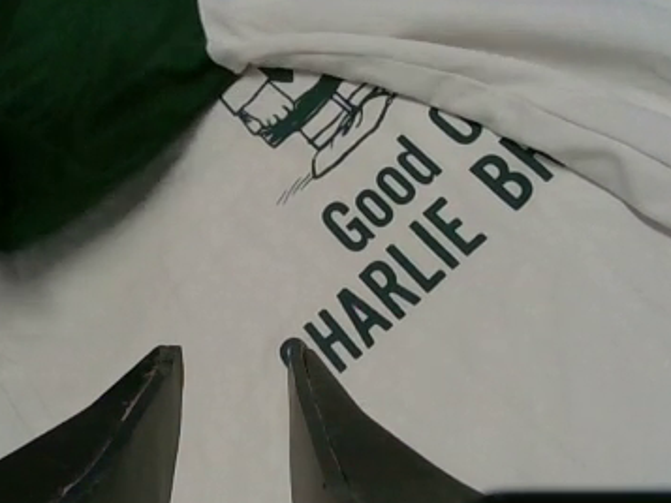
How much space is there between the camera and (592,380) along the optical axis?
0.924 feet

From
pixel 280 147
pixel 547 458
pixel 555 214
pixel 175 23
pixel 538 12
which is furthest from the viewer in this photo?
pixel 175 23

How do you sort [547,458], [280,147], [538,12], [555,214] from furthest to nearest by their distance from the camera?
[280,147] > [538,12] > [555,214] > [547,458]

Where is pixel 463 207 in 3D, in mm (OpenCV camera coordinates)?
(55, -19, 329)

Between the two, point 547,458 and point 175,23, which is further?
point 175,23

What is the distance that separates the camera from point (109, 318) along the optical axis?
38.4cm

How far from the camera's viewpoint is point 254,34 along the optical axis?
42.0 centimetres

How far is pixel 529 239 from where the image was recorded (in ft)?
1.02

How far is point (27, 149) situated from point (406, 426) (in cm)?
28.9

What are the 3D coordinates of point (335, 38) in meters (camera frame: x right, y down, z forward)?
(-0.001, -0.110, 0.389)

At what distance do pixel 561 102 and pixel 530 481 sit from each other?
0.16m

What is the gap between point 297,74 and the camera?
1.298ft

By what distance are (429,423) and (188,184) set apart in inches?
7.32

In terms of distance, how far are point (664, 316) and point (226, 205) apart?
21.0cm

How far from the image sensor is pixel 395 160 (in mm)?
352

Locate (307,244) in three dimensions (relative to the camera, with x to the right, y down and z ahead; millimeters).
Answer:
(-14, -3, 353)

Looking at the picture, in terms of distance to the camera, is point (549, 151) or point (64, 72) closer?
point (549, 151)

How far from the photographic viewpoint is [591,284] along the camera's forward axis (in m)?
0.29

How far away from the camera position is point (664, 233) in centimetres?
29.2

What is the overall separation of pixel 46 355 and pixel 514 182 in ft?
0.85

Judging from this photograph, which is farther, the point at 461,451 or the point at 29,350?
the point at 29,350

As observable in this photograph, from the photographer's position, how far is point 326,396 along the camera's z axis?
0.11m

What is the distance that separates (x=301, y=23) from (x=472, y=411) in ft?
0.76
